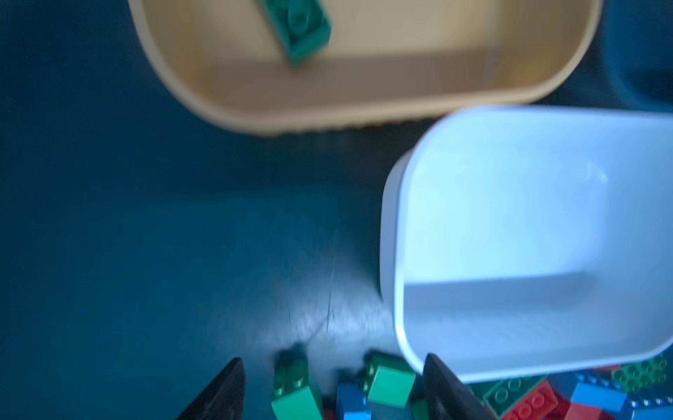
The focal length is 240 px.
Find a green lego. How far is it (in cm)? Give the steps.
Position in the image: (389, 379)
Edges: (365, 374), (411, 387)
Apparent size = sqrt((411 - 365)^2 + (387 - 374)^2) = 48 px
True size: about 4.3 cm
Distance = focal length * true size / apparent size = 240 * 4.3 / 48 = 21.5 cm
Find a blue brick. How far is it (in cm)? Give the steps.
Position in the image: (351, 400)
Edges: (337, 401), (367, 401)
Apparent size = 367 - 337 = 30 px
True size: about 2.6 cm
Distance = focal length * true size / apparent size = 240 * 2.6 / 30 = 20.8 cm
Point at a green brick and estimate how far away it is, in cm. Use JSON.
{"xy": [501, 394], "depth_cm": 22.3}
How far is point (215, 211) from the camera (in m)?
0.182
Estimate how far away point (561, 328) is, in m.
0.217
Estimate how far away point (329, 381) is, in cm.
21.9
